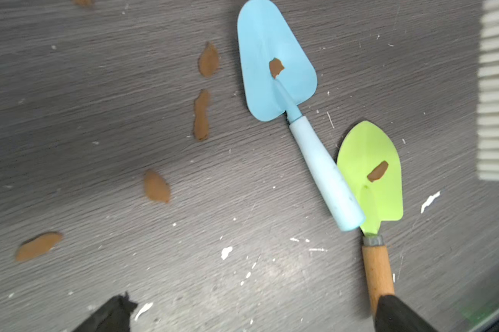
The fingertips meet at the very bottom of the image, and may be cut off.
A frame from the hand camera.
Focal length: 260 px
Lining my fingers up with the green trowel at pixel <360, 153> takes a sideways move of 4.3 in to the right.
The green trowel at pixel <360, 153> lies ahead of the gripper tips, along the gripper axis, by 6.6 in.
